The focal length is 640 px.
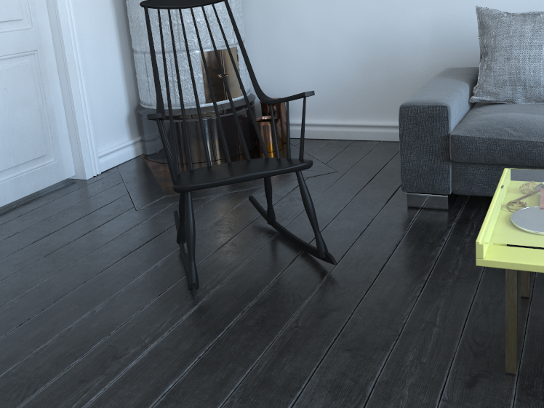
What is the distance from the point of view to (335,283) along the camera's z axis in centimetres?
228

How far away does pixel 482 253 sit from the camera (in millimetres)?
1540

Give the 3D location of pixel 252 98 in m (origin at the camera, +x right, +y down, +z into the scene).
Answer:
(-0.13, -0.68, 4.08)

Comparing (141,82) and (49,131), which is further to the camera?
(141,82)

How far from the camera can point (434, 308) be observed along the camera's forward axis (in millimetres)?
2047

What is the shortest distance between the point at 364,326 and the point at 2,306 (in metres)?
1.29

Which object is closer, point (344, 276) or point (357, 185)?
point (344, 276)

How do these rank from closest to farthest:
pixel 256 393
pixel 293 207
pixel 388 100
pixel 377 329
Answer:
pixel 256 393 < pixel 377 329 < pixel 293 207 < pixel 388 100

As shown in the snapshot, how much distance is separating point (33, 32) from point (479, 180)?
243 centimetres

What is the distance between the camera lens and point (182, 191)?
7.22 feet

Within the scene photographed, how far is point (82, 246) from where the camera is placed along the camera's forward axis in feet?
9.25

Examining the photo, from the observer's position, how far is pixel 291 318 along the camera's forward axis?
2.09 m

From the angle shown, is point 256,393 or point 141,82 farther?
point 141,82

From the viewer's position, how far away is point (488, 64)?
297 centimetres

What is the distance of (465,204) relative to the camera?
2866 millimetres

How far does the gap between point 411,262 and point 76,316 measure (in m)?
1.19

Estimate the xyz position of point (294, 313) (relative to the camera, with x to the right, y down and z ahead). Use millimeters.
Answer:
(73, 350, 2113)

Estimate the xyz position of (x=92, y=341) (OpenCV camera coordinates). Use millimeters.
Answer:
(-557, 423, 2076)

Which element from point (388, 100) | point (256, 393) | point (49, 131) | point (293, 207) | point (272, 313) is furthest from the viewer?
point (388, 100)

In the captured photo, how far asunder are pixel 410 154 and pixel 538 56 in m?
0.77

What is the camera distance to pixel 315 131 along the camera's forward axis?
420 centimetres

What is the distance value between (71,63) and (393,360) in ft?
8.53

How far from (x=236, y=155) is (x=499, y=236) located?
7.62 meters
